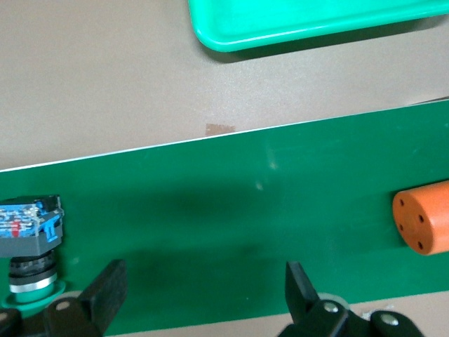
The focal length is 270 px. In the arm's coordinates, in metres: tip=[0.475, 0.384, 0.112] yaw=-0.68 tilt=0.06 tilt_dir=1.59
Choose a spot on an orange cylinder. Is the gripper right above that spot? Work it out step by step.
Orange cylinder: pixel (419, 207)
Where the gripper would land: (214, 241)
Gap right in the image ≈ 0.138 m
Gap up in the image ≈ 0.032 m
Image right, in the arm's axes = (cos(yaw), sin(yaw)) = (cos(-0.68), sin(-0.68)) = (0.778, -0.629)
Image up, in the arm's axes = (-sin(yaw), cos(yaw)) = (0.629, 0.778)
Move = gap right × image right + gap up × image up = 0.138 × (0.778, -0.629) + 0.032 × (0.629, 0.778) = (0.127, -0.062) m
Goal = tip + move = (0.475, 0.384) + (0.127, -0.062) = (0.602, 0.322) m
Length of the move = √(0.127² + (-0.062)²) = 0.141 m
Lined up (within 0.02 m)? 0.141 ≥ 0.02, so no
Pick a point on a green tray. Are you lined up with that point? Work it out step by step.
Green tray: pixel (226, 24)
Where the gripper would land: (214, 241)
Gap right in the image ≈ 0.011 m
Gap up in the image ≈ 0.192 m
Image right, in the arm's axes = (cos(yaw), sin(yaw)) = (cos(-0.68), sin(-0.68)) = (0.778, -0.629)
Image up, in the arm's axes = (-sin(yaw), cos(yaw)) = (0.629, 0.778)
Move = gap right × image right + gap up × image up = 0.011 × (0.778, -0.629) + 0.192 × (0.629, 0.778) = (0.129, 0.142) m
Goal = tip + move = (0.475, 0.384) + (0.129, 0.142) = (0.604, 0.526) m
Length of the move = √(0.129² + 0.142²) = 0.192 m
Lined up (within 0.02 m)? 0.192 ≥ 0.02, so no
